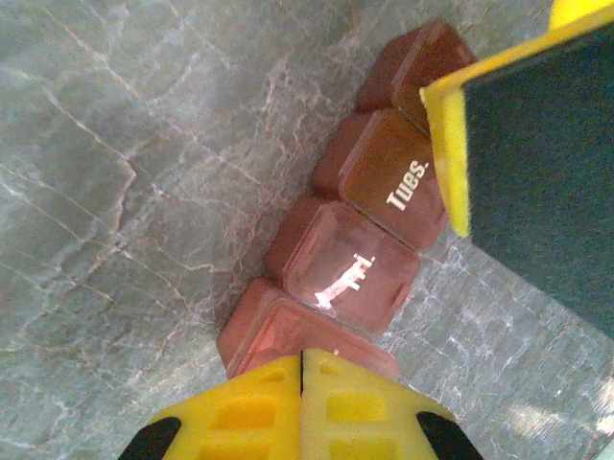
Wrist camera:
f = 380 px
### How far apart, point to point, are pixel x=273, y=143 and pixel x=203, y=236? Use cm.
3.4 centimetres

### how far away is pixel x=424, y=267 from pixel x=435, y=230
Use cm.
3.6 centimetres

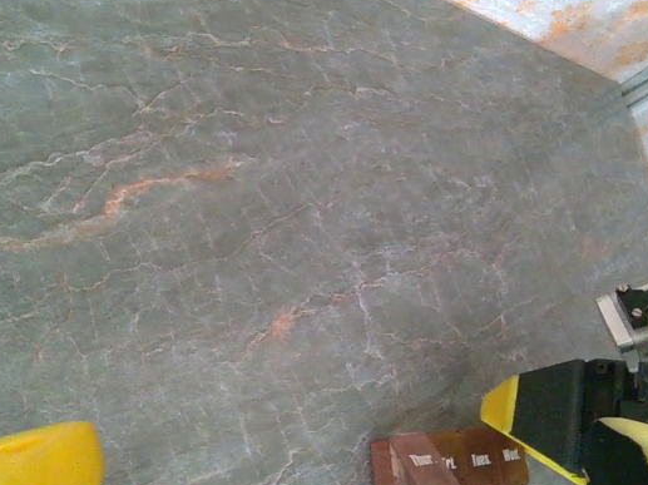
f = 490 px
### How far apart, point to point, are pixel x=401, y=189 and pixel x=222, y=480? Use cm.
24.1 centimetres

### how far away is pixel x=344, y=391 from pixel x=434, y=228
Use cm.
15.6 centimetres

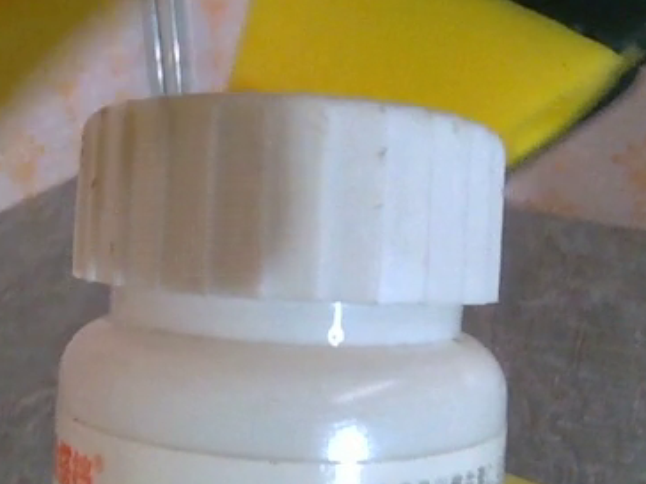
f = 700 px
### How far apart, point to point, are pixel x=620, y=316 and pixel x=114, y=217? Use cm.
45.1 centimetres

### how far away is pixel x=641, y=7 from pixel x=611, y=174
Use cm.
56.7 centimetres

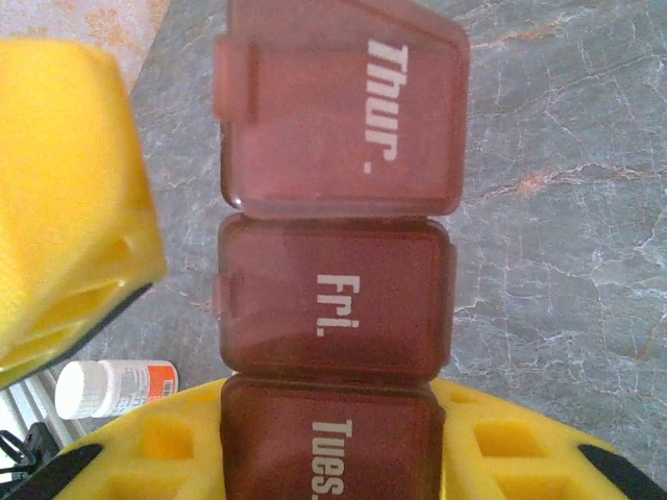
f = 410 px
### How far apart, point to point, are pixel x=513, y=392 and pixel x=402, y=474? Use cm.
16.5 centimetres

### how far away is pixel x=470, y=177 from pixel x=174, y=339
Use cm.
29.3 centimetres

